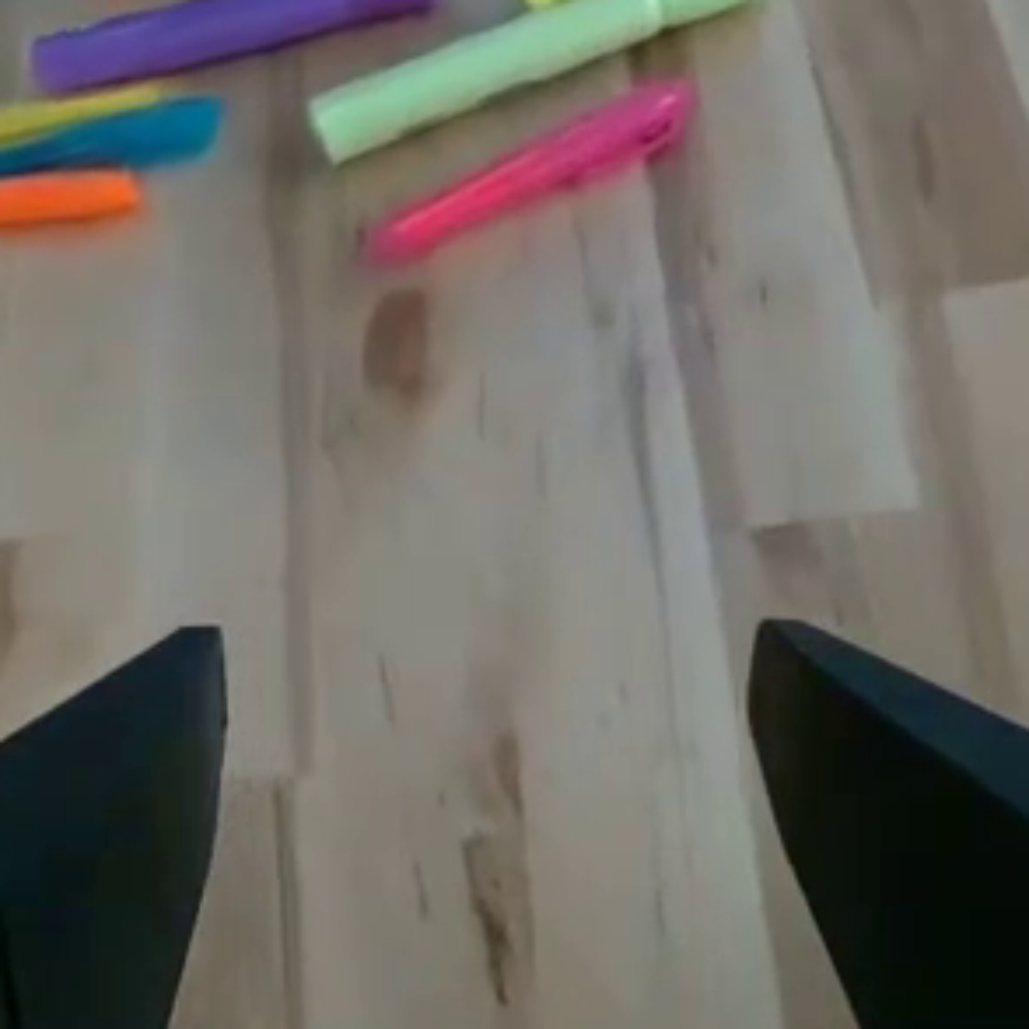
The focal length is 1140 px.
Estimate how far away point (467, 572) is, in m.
0.25
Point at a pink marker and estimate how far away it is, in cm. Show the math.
Position in the image: (635, 124)
Opposite edges: (372, 260), (694, 98)
Apparent size = sqrt((694 - 372)**2 + (260 - 98)**2) = 360 px
Physical size ~ 8.8 cm
Distance = focal length * physical size / apparent size = 1140 * 8.8 / 360 = 27.9 cm
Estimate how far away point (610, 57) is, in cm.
29.7
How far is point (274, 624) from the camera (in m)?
0.26
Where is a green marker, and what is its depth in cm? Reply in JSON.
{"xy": [418, 92], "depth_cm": 28.9}
